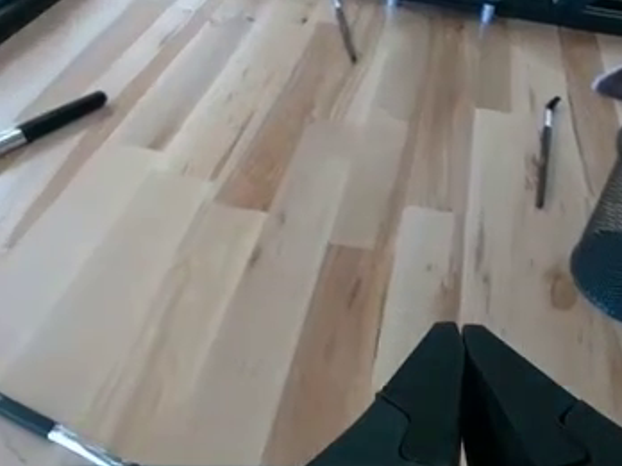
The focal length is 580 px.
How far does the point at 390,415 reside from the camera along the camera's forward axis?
68 millimetres

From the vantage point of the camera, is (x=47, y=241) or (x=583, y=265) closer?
(x=583, y=265)

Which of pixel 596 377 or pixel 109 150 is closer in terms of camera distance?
pixel 596 377

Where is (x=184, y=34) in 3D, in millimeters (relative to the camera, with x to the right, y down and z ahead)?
(-114, -185, 577)

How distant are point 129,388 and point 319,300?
0.354 ft

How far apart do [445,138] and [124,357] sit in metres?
0.288

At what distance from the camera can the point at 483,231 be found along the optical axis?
0.384 m

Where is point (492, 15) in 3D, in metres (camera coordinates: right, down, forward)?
(0.201, -0.242, 0.625)

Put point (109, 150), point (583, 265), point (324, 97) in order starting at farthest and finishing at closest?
1. point (324, 97)
2. point (109, 150)
3. point (583, 265)

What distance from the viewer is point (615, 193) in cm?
30.4

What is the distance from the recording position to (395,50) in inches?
22.43

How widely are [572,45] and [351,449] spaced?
64.1 centimetres

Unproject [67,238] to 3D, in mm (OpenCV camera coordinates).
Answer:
(-144, 4, 379)

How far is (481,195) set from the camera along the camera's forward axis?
1.350ft

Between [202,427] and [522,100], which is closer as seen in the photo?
[202,427]

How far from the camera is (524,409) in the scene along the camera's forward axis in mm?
68

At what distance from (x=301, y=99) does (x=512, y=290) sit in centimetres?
25.1

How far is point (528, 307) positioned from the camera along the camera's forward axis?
0.335 metres

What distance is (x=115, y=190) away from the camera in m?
0.413

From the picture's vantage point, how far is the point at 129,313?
0.337 meters

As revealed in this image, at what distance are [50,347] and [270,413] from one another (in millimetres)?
120

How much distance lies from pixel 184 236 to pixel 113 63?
9.02 inches

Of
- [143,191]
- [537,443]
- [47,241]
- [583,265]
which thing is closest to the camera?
[537,443]
